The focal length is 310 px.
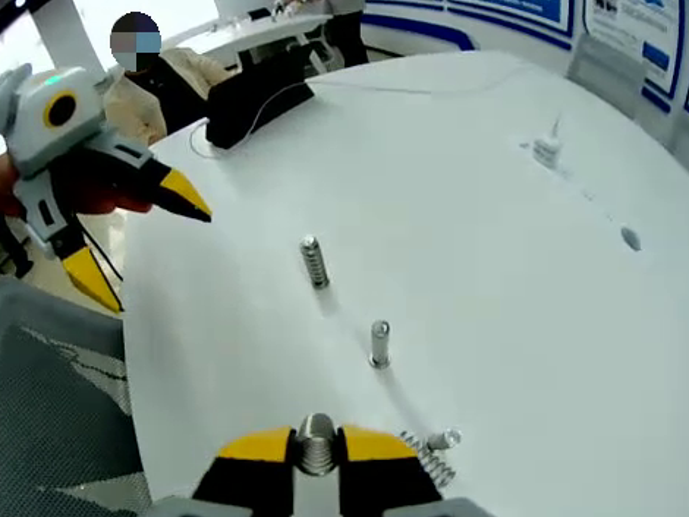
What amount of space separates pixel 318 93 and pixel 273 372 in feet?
1.835

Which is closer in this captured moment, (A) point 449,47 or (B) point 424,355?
(B) point 424,355

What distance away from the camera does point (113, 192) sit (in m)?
0.196

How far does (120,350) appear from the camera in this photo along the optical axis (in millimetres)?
268

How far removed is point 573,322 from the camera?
8.86 inches

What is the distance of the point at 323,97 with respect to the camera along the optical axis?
21.98 inches

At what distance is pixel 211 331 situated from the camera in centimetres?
26.0

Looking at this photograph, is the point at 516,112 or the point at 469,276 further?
the point at 516,112

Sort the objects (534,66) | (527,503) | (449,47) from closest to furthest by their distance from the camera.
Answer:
(527,503), (534,66), (449,47)

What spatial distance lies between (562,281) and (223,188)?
0.428 metres

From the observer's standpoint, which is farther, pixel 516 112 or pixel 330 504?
pixel 516 112

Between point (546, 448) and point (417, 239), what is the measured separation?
227 mm

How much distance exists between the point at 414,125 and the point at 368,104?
0.112 m

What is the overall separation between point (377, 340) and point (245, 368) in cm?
12.0

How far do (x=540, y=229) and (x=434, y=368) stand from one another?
20.5 centimetres

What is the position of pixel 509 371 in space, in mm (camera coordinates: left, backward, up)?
(-134, -210, -86)

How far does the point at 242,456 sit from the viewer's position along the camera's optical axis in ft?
0.239

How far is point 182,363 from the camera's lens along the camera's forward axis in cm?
24.1

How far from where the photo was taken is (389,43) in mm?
2787

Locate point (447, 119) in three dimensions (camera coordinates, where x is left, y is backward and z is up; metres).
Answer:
(-0.173, -0.454, 0.231)

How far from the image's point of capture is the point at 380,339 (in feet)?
0.609

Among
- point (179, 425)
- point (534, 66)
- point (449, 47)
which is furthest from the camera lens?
point (449, 47)

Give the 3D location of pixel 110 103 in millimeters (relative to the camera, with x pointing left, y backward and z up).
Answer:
(811, -764, 586)
